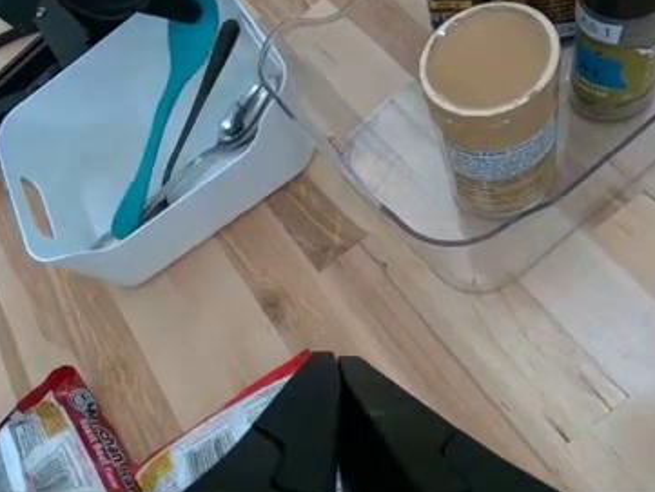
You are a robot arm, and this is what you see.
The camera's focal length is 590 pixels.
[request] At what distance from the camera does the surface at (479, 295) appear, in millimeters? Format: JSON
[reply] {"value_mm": 344}
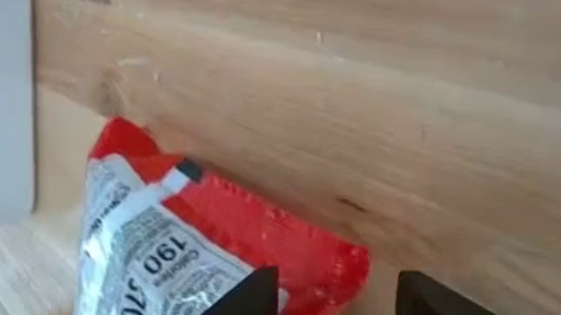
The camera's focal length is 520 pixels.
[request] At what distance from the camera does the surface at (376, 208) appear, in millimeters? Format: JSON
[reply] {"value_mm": 122}
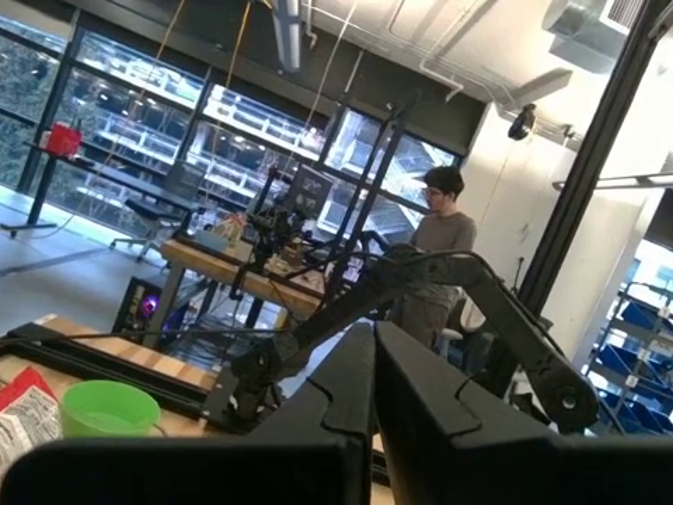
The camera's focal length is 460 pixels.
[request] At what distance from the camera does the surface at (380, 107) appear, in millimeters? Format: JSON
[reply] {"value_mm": 4370}
